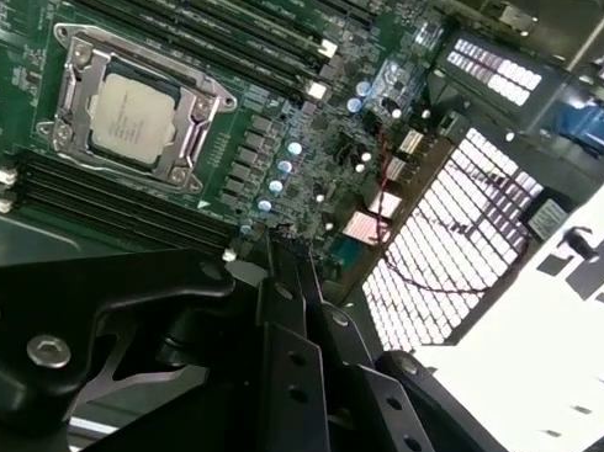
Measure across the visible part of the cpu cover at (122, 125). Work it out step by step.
Physical size ≈ 7.4 cm
Edge pixels: (104, 170), (152, 51)
Size in pixels = √((152 - 104)² + (170 - 51)²) = 128 px
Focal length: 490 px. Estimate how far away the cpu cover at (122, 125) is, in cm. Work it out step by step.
Depth = focal length · physical size / size in pixels = 490 · 7.4 / 128 = 28.3 cm
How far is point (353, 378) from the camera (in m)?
0.10
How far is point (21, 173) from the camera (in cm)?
29.5
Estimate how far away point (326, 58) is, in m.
0.25
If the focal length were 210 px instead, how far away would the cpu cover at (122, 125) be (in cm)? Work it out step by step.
Depth = focal length · physical size / size in pixels = 210 · 7.4 / 128 = 12.1 cm
